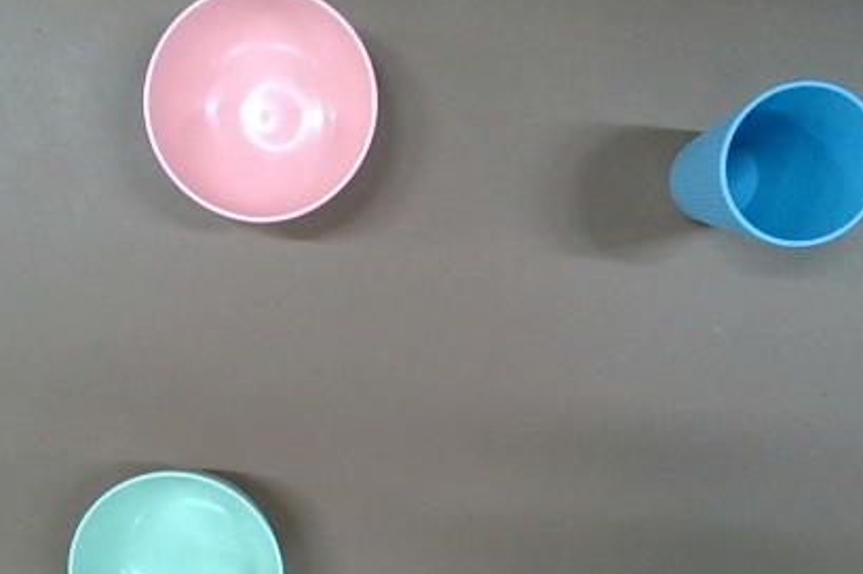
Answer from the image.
1. If the camera swivels sideways, in which direction, left or right, is the blue cup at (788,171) lost before it is ever centred?
A) right B) left
B
2. If the pink bowl at (262,81) swapped spots with whatever lies at the centre of the frame, would the pink bowl at (262,81) head right or left?
A) right B) left
A
3. From which side should air be blown at the blue cup to move it away from the photo's middle, right or left?
A) left B) right
A
